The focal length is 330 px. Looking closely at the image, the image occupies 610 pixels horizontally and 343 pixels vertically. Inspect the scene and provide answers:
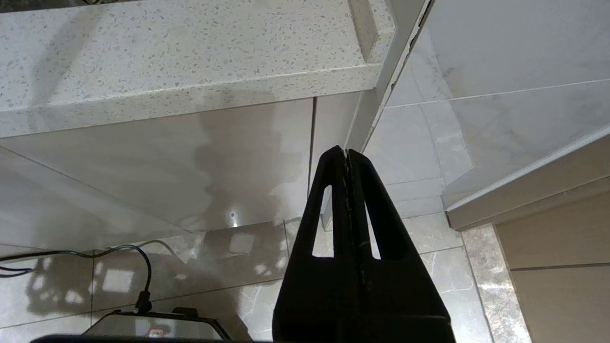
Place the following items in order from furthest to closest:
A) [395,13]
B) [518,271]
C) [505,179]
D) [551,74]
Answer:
[518,271] > [505,179] > [551,74] > [395,13]

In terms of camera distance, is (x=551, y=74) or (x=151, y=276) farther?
(x=151, y=276)

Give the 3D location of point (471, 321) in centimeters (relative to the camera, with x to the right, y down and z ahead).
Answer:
(52.9, 47.5, 101.3)

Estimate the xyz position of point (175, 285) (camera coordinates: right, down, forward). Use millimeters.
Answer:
(-401, 354, 1020)

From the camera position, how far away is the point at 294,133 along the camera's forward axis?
0.425m

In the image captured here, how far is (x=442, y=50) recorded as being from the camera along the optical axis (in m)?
0.253

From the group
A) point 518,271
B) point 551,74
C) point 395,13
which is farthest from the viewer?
point 518,271

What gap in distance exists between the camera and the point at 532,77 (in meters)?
0.321

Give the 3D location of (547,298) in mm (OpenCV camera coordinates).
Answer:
(693, 363, 905)

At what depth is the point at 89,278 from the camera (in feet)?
3.386

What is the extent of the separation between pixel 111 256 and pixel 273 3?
102.9cm

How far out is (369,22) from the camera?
25.9cm

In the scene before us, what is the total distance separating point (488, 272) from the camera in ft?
3.409

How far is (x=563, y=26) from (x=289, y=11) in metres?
0.224

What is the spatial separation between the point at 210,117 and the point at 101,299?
967mm

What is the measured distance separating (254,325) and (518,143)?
0.862 metres

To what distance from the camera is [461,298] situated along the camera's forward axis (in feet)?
3.364

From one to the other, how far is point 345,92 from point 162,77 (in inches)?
6.42

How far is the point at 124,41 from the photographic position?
0.289 m

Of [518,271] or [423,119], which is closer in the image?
[423,119]

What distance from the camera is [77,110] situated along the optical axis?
28.0 cm

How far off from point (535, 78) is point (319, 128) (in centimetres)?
24.0
